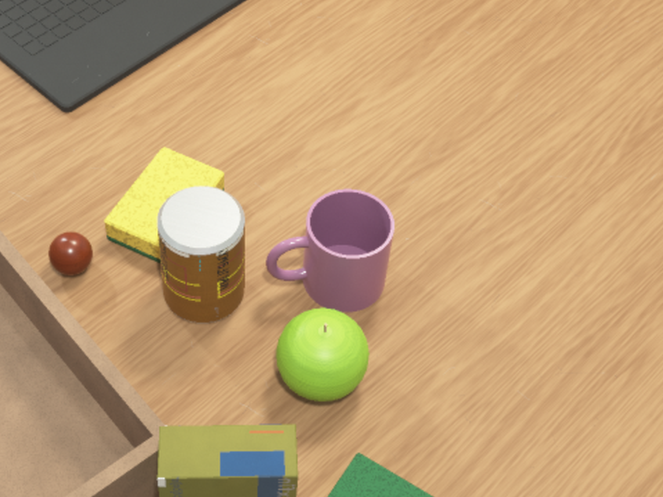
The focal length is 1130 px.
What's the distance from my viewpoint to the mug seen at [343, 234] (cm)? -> roughly 105.8 cm
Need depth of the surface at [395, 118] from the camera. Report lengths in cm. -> roughly 118.1 cm
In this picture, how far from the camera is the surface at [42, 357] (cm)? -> roughly 97.7 cm
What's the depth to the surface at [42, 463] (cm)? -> roughly 91.8 cm
